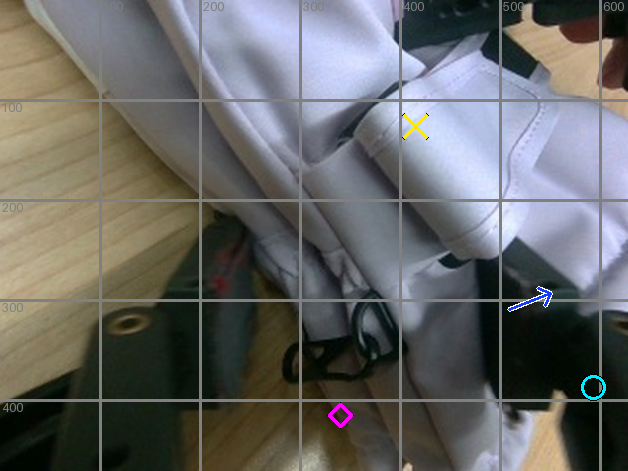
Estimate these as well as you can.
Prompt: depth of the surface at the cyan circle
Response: approximately 63 mm

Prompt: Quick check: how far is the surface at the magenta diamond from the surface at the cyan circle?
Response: approximately 50 mm

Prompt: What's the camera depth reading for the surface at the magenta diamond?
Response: approximately 94 mm

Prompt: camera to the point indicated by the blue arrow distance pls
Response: approximately 69 mm

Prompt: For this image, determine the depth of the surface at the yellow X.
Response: approximately 72 mm

